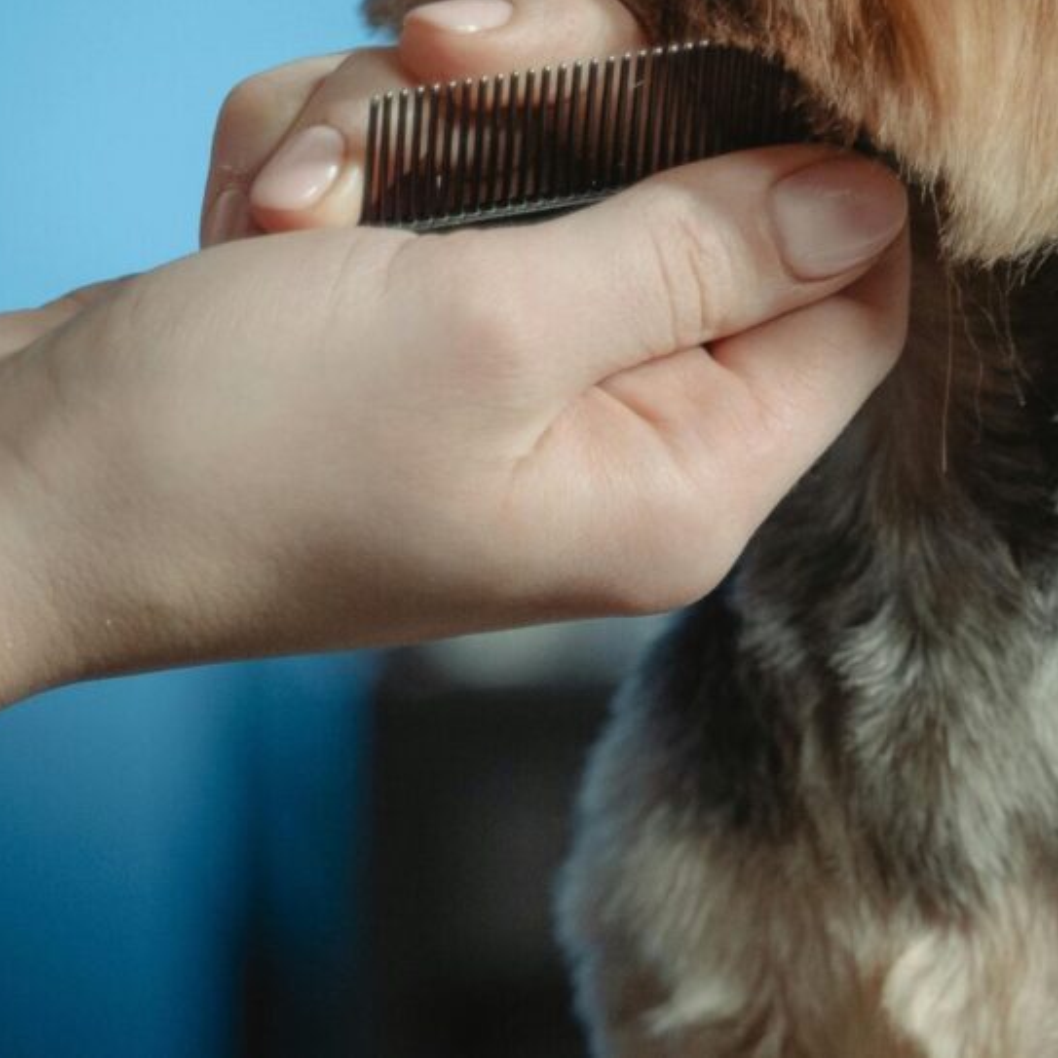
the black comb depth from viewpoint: 15.2 inches
